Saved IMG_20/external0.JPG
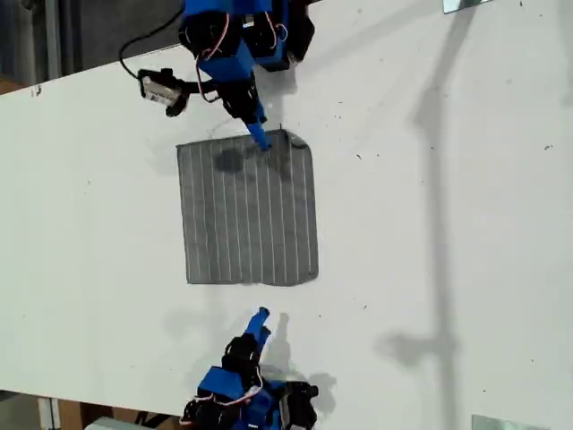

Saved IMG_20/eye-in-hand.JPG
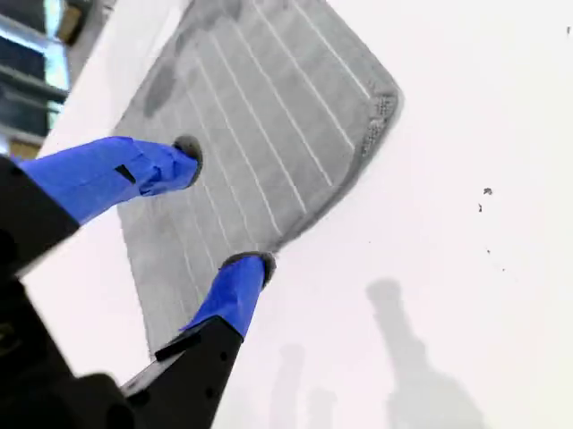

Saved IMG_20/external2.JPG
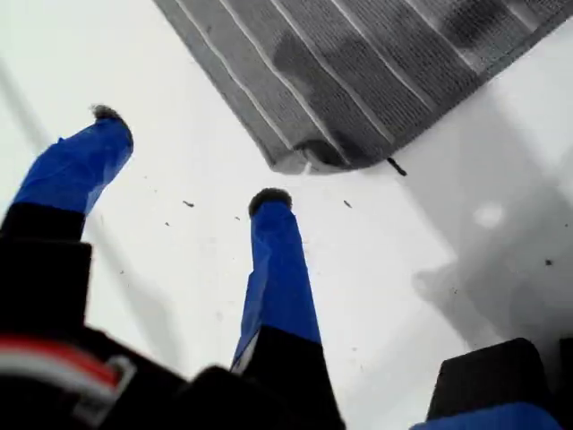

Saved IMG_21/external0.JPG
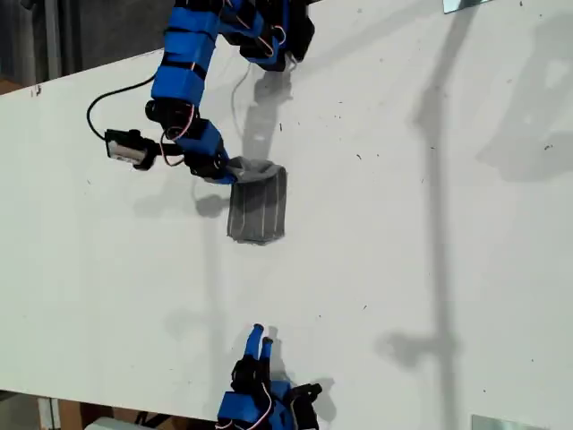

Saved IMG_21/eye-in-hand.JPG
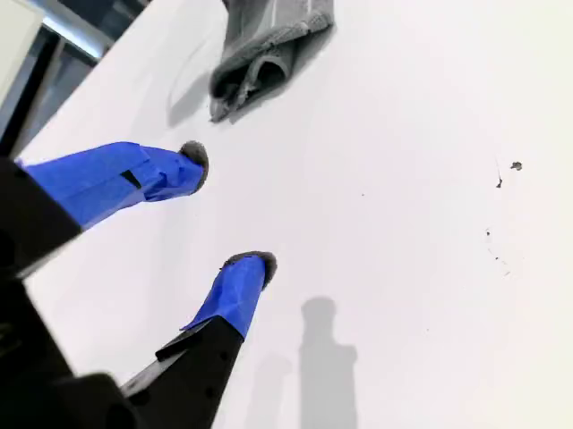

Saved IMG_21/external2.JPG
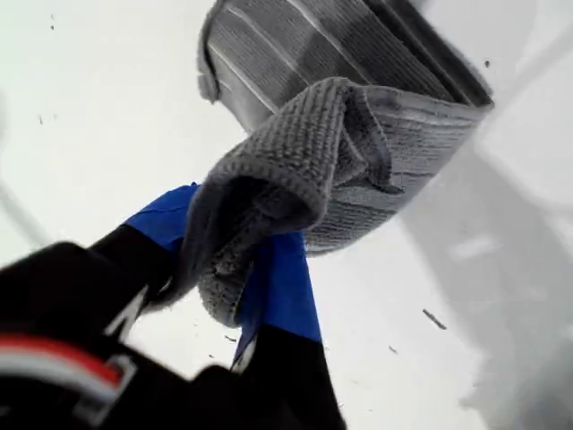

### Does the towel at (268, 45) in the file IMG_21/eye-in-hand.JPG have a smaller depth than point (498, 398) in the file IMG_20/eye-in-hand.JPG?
no

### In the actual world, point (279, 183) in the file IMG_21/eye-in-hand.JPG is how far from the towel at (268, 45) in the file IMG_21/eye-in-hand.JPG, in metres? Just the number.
0.092

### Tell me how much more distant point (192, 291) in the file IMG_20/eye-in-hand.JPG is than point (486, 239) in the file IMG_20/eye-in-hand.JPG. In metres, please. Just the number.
0.120

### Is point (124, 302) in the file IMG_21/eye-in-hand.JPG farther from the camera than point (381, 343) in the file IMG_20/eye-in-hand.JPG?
yes

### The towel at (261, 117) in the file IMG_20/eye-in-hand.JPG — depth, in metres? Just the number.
0.272

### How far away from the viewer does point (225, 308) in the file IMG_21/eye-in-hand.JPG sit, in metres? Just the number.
0.107

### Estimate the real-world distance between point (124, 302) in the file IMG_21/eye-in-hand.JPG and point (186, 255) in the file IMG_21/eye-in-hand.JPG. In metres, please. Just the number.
0.062

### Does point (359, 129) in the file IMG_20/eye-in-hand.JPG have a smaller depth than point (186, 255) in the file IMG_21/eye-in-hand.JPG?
yes

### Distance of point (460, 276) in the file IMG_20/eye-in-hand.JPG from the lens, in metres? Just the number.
0.177

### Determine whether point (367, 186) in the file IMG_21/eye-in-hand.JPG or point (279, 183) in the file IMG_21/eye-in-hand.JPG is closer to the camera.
point (367, 186) in the file IMG_21/eye-in-hand.JPG

